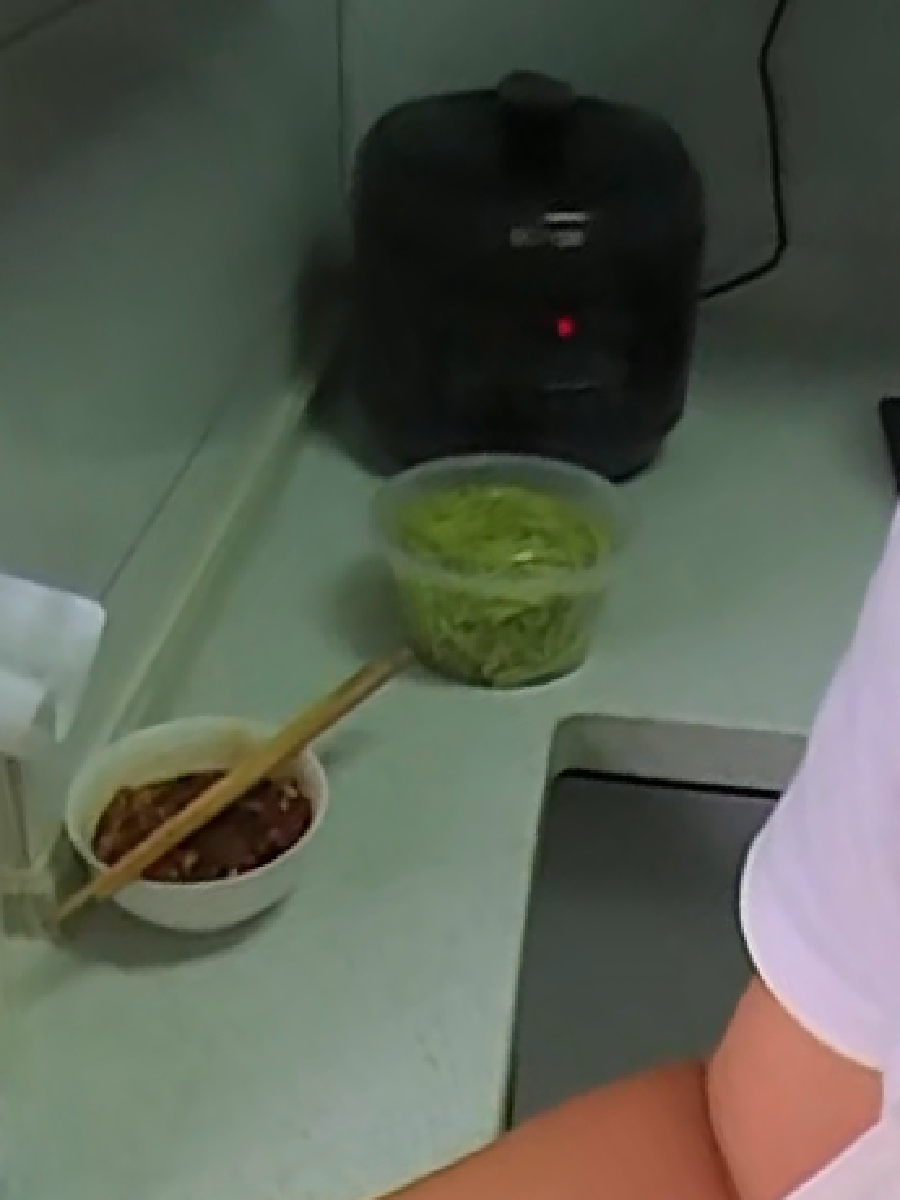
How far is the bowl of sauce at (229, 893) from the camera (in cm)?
77.2
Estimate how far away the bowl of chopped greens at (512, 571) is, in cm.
101.1
